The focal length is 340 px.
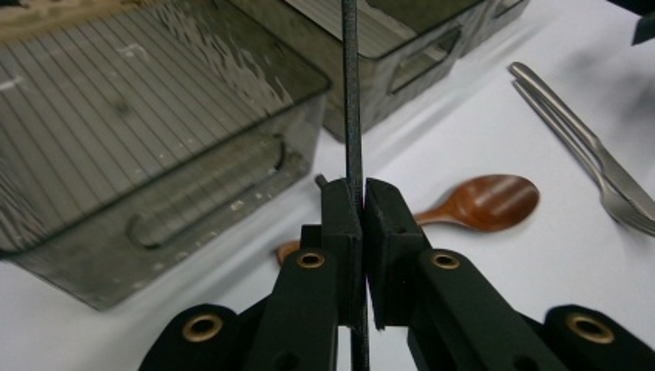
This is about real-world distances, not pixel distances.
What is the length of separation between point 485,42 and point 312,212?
0.287 m

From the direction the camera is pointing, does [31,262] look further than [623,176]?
No

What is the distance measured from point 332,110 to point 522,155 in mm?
165

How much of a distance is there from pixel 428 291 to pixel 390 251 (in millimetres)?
14

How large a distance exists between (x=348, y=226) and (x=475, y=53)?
34.0 cm

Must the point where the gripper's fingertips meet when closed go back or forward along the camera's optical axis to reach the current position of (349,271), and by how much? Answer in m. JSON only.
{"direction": "back", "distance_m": 0.035}

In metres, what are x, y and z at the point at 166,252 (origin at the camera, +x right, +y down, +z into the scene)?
(-0.084, 0.035, 0.174)

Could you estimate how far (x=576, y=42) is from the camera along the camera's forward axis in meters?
0.385

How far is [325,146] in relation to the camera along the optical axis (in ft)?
0.832

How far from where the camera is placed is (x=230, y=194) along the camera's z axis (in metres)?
0.180

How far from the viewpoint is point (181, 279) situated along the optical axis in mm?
188

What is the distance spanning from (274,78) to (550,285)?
0.224 meters

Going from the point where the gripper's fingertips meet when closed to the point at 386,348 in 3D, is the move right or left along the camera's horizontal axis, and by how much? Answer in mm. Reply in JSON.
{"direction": "right", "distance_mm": 23}

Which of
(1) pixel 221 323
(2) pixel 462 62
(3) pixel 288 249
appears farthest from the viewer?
(2) pixel 462 62

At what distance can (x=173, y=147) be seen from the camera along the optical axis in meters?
0.232

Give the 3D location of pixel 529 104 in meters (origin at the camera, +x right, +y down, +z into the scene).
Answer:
(0.190, -0.077, 0.314)

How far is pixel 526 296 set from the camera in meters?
0.211

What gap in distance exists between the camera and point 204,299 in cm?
18.4

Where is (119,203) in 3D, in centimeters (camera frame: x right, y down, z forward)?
(-7.9, 0.7, 12.6)

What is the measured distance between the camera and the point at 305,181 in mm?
235

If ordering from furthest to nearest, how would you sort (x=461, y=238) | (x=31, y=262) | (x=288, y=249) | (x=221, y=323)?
(x=461, y=238), (x=288, y=249), (x=31, y=262), (x=221, y=323)

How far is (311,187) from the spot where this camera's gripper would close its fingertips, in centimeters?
12.1

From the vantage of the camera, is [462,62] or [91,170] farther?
[462,62]

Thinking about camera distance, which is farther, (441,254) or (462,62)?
(462,62)

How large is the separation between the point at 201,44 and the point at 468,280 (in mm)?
268

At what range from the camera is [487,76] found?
1.079 ft

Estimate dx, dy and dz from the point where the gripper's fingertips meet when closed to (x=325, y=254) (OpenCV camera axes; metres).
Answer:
(-0.010, 0.007, -0.041)
